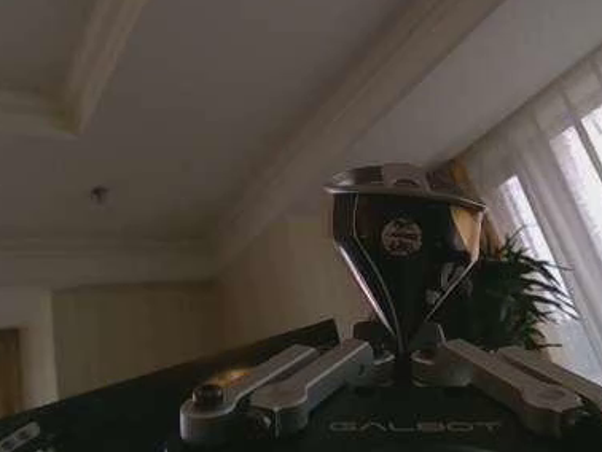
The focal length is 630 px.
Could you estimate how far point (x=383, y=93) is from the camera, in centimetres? Somewhere near 242.9 centimetres.
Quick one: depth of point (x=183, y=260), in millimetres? Close to 3545 millimetres.
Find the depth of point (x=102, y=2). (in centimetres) The depth is 201.7 centimetres.
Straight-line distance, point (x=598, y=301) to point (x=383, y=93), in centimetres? It's about 127.5 centimetres.
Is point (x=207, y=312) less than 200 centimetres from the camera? No
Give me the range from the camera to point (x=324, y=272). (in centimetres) Roughly 299.2 centimetres.
